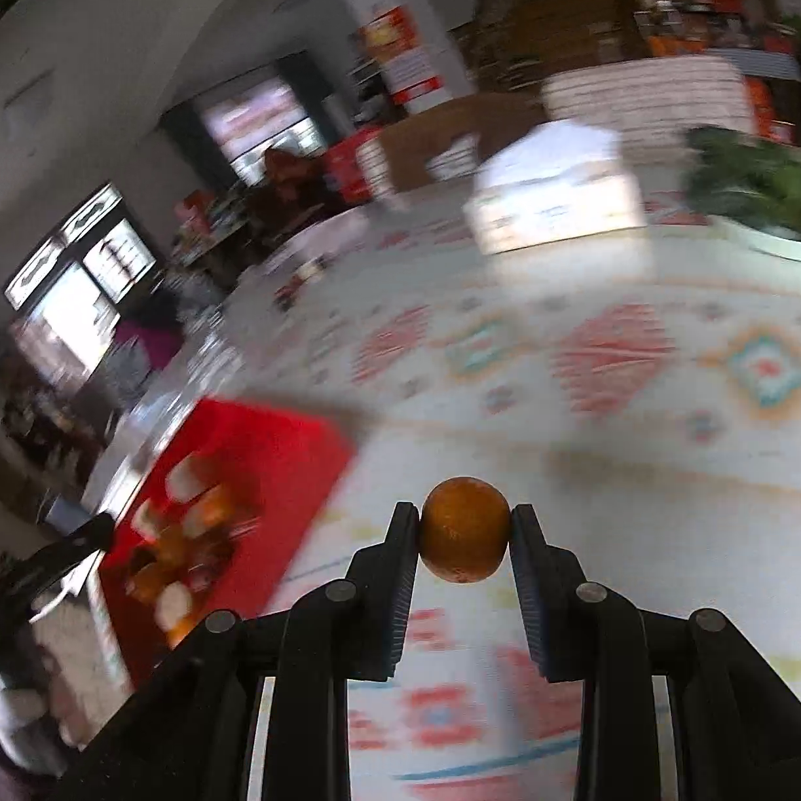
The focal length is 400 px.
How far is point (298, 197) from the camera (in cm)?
303.8
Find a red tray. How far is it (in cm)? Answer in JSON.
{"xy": [303, 454], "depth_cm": 21.9}
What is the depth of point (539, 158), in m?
0.30
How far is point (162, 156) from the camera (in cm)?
329.3
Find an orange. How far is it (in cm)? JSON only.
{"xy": [464, 533], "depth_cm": 10.5}
